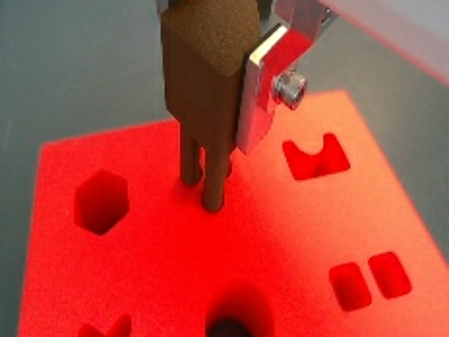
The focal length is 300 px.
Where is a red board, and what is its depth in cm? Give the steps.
Pixel: (339, 285)
Edge pixels: (29, 248), (436, 248)
Size in pixels = 436 − 29 = 407 px
True size ≈ 23.3 cm
Distance = focal length × true size ÷ size in pixels = 300 × 23.3 ÷ 407 = 17.2 cm
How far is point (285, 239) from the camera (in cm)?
17.5
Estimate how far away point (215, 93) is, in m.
0.117
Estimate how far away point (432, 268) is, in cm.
16.8
